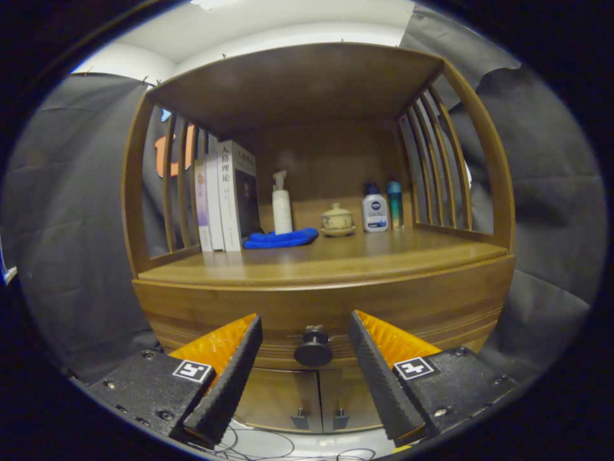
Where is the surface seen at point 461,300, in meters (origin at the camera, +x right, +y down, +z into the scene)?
(0.182, 0.094, 0.176)

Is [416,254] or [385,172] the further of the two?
[385,172]

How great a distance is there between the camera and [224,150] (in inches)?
15.11

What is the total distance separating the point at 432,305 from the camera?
18.0 centimetres

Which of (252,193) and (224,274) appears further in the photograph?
(252,193)

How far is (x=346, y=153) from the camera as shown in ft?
1.699

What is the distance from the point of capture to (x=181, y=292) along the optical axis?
0.207m

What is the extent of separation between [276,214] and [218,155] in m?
0.213

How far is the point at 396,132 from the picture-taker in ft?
1.616

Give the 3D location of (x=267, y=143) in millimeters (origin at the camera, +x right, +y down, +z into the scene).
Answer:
(-113, -284, 532)

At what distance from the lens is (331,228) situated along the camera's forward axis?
1.536ft

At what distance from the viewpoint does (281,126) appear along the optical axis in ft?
1.711

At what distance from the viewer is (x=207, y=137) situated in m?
0.458

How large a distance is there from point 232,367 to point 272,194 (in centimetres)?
51.2

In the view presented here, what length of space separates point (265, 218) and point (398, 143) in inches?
17.71

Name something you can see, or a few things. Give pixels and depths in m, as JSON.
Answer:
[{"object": "countertop", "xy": [332, 262], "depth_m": 0.254}, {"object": "small lidded ceramic cup", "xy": [337, 219], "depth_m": 0.458}, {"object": "blue cloth", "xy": [281, 239], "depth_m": 0.414}, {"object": "brown wooden cabinet", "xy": [325, 301], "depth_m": 0.191}, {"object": "white pump bottle", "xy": [281, 203], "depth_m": 0.493}, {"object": "small dark round knob", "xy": [313, 349], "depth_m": 0.156}]

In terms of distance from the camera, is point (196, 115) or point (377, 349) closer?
point (377, 349)

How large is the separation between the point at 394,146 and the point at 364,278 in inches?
19.19
